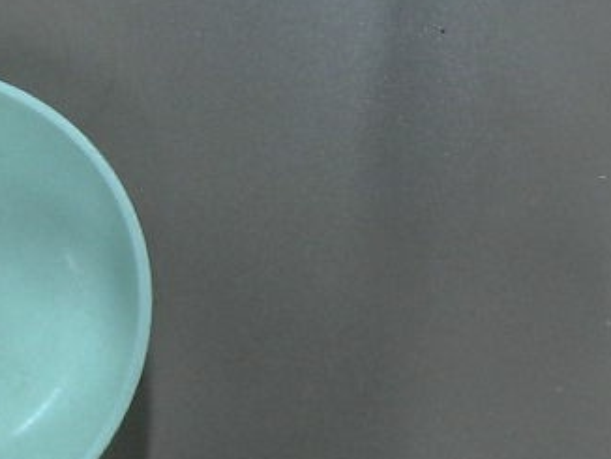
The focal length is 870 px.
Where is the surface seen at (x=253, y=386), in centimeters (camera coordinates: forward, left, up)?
(29.2, 1.7, -5.2)

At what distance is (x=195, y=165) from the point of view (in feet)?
0.997

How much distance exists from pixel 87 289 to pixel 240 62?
0.093 m

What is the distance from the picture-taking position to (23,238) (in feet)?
0.969

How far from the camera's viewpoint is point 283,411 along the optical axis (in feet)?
0.951

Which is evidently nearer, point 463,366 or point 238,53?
point 463,366

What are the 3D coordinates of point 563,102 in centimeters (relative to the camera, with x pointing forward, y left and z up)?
(30.2, -9.2, 4.6)

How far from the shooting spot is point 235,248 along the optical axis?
0.299 metres

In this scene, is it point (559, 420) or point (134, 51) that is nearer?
point (559, 420)

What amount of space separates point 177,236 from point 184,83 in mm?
54

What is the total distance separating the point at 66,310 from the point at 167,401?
44mm

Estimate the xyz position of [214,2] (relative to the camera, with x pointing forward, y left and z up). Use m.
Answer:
(0.313, 0.032, 0.080)

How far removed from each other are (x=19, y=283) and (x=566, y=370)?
0.183 metres

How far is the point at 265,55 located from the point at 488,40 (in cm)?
8.0

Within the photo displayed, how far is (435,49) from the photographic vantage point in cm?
30.7

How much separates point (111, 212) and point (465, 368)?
0.125 metres

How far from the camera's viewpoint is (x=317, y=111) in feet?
1.001

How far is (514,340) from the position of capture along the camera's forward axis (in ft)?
0.951

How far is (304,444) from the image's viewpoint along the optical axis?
0.288 meters

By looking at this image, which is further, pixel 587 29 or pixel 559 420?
pixel 587 29

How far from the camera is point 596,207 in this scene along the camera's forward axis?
296mm
